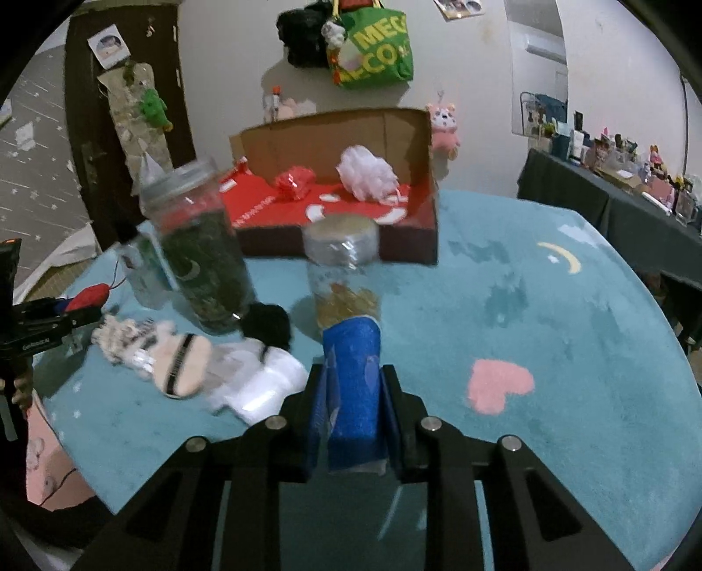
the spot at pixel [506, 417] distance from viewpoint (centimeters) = 12.6
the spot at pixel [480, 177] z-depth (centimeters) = 105.9
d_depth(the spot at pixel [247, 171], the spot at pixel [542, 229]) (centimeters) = 16.9
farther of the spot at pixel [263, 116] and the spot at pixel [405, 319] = spot at pixel [263, 116]
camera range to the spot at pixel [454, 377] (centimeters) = 15.1
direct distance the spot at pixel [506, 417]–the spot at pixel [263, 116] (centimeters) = 151.4
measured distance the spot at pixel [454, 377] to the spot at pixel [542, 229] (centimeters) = 29.3
